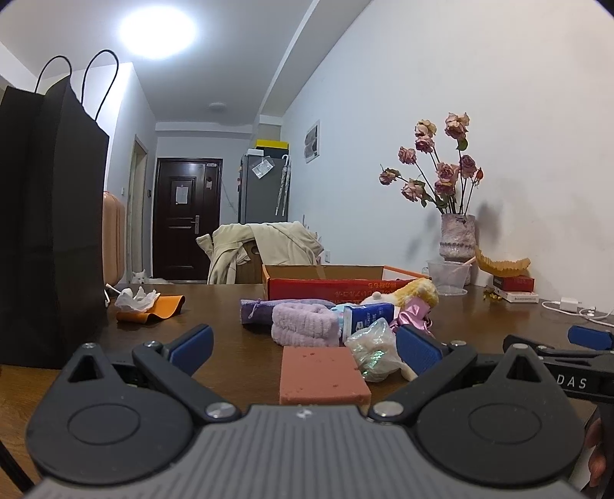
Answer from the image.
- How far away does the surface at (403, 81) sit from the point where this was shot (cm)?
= 122.4
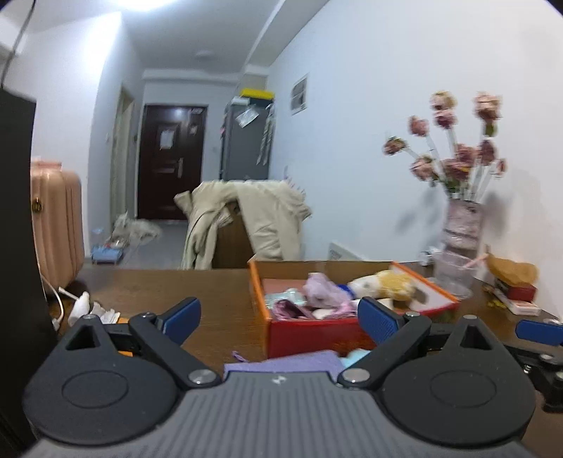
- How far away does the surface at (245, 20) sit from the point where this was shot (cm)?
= 214.2
